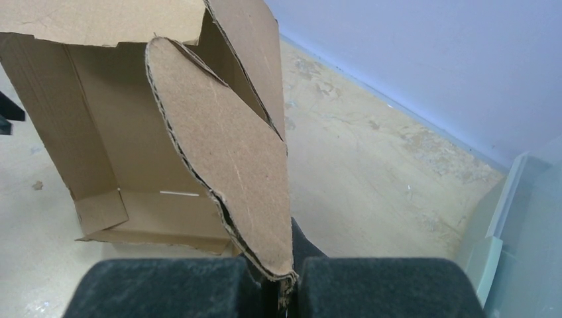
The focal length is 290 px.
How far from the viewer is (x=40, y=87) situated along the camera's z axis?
294 millimetres

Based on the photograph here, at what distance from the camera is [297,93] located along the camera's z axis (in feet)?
1.884

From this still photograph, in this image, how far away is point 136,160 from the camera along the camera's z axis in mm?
388

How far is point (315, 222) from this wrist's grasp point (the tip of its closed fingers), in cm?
28.1

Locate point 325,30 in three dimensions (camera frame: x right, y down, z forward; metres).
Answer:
(0.086, -0.289, 0.625)

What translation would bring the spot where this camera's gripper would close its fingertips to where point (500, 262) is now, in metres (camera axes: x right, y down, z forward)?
(0.205, 0.069, 0.122)

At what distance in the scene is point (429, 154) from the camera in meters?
0.510

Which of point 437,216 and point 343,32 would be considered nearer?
point 437,216

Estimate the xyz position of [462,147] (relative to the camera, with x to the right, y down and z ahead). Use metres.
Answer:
(0.337, -0.030, 0.545)

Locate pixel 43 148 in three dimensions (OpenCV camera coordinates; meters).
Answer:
(-0.387, -0.023, 0.452)

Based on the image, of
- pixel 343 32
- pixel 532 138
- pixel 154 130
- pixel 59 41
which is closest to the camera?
pixel 59 41

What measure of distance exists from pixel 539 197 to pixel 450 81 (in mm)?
274

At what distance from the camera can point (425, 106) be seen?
0.568m

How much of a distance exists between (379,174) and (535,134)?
0.263 meters

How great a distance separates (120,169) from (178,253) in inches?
5.63

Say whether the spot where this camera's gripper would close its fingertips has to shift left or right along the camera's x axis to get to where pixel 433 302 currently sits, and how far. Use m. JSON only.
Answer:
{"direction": "right", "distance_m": 0.018}

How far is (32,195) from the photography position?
0.406m

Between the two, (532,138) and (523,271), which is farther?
(532,138)

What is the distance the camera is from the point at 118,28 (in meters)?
0.197

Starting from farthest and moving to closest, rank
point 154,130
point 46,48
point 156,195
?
point 156,195, point 154,130, point 46,48

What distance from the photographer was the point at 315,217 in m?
0.424

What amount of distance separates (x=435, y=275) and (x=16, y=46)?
376 mm

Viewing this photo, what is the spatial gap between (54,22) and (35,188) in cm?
32.5

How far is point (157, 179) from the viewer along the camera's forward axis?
0.409 meters

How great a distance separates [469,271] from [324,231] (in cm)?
18.6

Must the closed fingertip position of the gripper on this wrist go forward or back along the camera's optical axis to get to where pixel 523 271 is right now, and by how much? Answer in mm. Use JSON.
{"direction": "forward", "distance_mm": 105}
